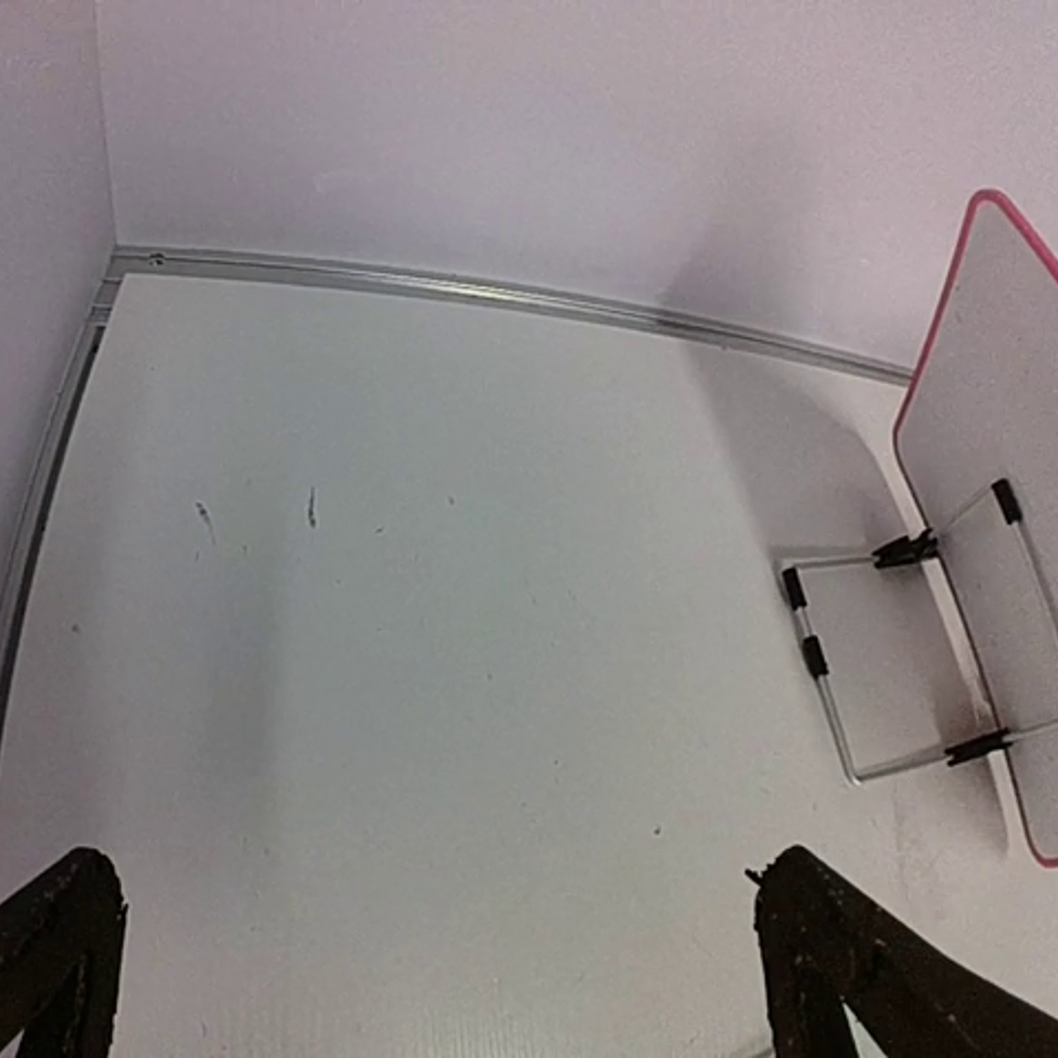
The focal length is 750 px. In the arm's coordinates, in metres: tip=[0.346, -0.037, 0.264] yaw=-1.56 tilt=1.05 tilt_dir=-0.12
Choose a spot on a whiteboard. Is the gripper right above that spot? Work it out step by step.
Whiteboard: at (413, 684)
Where the gripper would land: (322, 935)
Offset right in the image ≈ 0.039 m
Offset up in the image ≈ 0.132 m
Image right, in the arm's axes = (cos(yaw), sin(yaw)) = (cos(-1.56), sin(-1.56)) = (0.011, -1.000)
Image up, in the arm's axes = (-sin(yaw), cos(yaw)) = (1.000, 0.011)
Move = offset right * image right + offset up * image up = 0.039 * (0.011, -1.000) + 0.132 * (1.000, 0.011) = (0.132, -0.038) m
New position = tip + move = (0.346, -0.037) + (0.132, -0.038) = (0.478, -0.075) m
Length of the move = sqrt(0.132^2 + (-0.038)^2) = 0.137 m
Lined up (within 0.02 m)? 0.137 >= 0.02, so no
